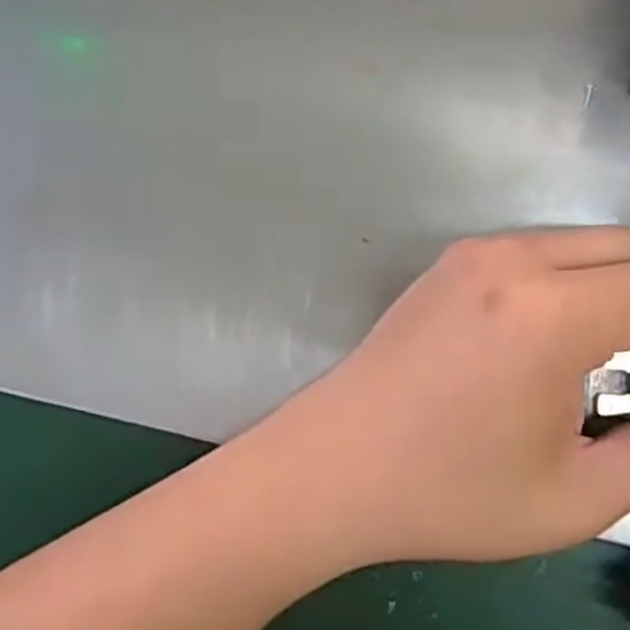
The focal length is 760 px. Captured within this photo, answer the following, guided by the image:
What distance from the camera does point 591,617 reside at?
289 millimetres

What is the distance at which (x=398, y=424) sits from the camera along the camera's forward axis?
0.703 feet

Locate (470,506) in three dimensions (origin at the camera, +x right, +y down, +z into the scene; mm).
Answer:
(43, 50, 211)

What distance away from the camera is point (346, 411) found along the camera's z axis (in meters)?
0.229

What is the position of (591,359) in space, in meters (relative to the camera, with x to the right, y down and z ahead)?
(0.073, 0.011, 0.194)

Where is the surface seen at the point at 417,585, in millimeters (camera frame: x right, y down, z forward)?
(40, 98, 296)

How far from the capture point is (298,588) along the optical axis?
0.232 meters

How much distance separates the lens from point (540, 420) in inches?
7.87

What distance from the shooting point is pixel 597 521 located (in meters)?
0.217

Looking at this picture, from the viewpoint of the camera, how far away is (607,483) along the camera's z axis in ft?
0.704

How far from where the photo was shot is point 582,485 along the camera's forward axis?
213 millimetres

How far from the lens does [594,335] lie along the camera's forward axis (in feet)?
0.631
